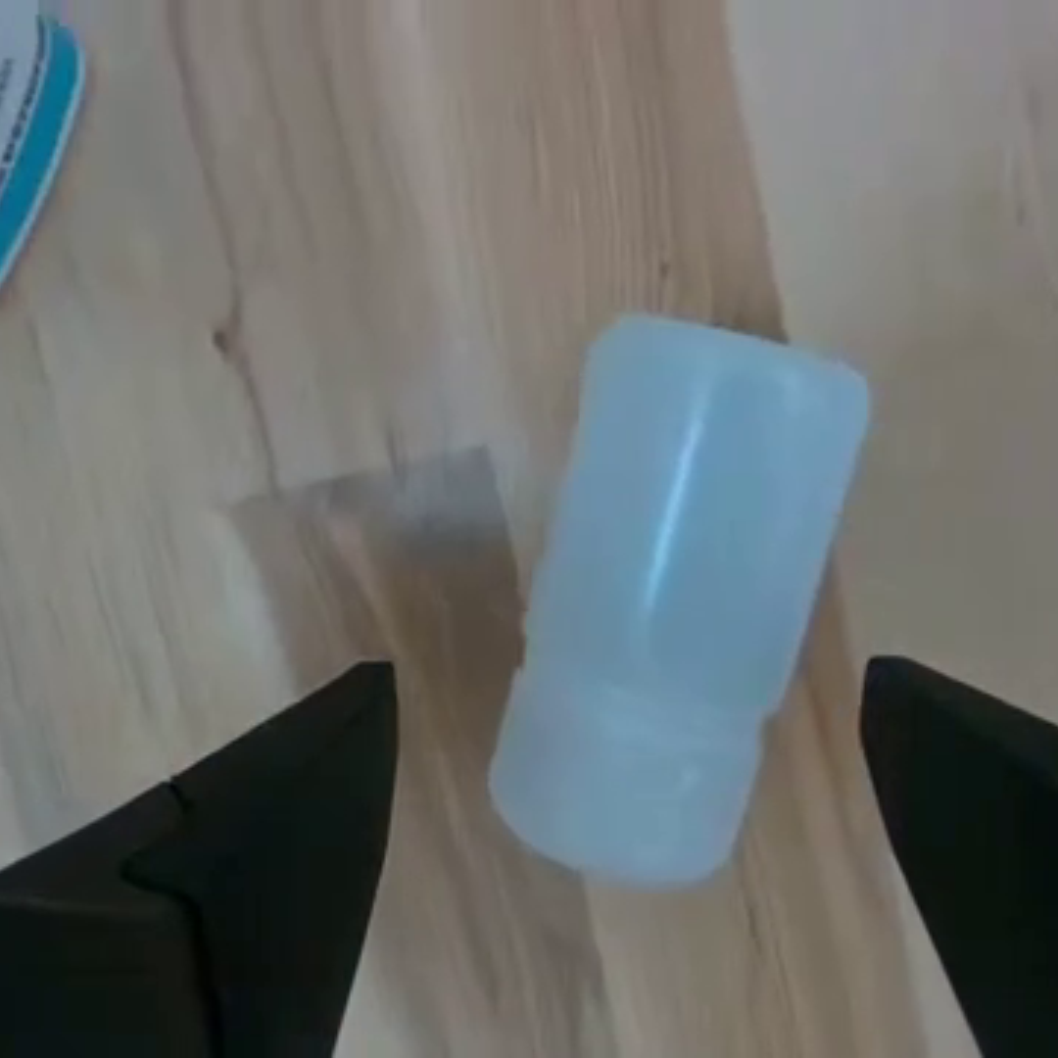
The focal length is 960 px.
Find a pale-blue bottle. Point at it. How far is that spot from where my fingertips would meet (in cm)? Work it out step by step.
Where the fingertips would meet: at (628, 706), depth ≈ 11.0 cm
Pale-blue bottle: at (680, 601), depth ≈ 10.8 cm
Ahead = object depth - fingertip depth = 10.8 - 11.0 = -0.2 cm
Right of the fingertips ≈ 0.6 cm
Down from the fingertips ≈ -1.2 cm
Straight-line distance = sqrt(ahead^2 + right^2 + down^2) = sqrt((-0.2)^2 + 0.6^2 + (-1.2)^2) = 1.4 cm
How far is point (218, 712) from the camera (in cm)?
14.6
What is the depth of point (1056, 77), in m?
0.122
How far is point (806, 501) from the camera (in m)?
0.108
